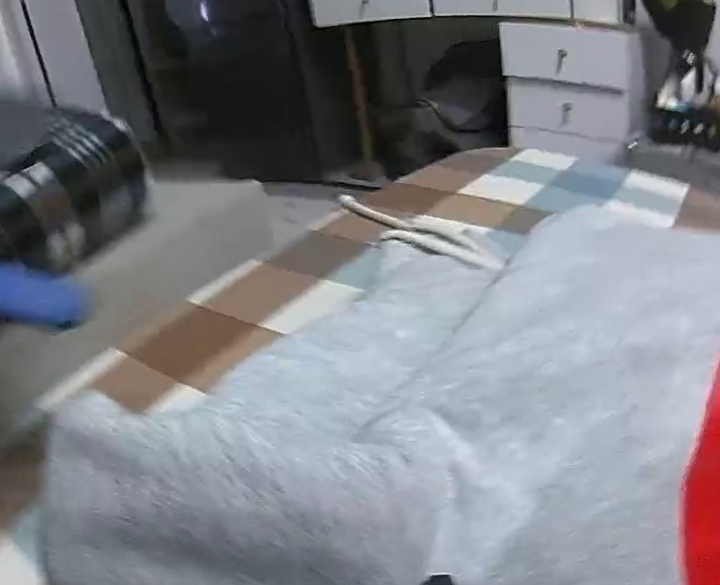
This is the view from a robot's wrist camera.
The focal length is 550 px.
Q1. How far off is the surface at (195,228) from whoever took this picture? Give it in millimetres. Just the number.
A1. 399

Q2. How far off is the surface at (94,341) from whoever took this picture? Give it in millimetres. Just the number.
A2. 330

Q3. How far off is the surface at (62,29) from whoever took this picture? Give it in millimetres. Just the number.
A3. 2259

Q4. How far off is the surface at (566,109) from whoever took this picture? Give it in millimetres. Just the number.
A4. 1335

